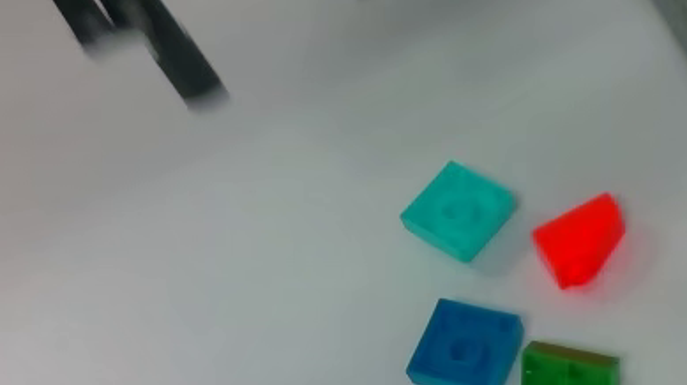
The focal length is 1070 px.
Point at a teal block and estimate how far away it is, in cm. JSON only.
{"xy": [460, 212], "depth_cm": 40.4}
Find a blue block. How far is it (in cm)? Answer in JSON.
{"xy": [463, 350], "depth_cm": 36.9}
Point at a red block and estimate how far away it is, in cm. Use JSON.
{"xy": [583, 241], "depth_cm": 37.6}
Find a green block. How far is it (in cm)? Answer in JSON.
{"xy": [567, 377], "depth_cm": 35.4}
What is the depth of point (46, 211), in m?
0.479
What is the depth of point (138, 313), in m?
0.431
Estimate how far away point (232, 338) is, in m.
0.411
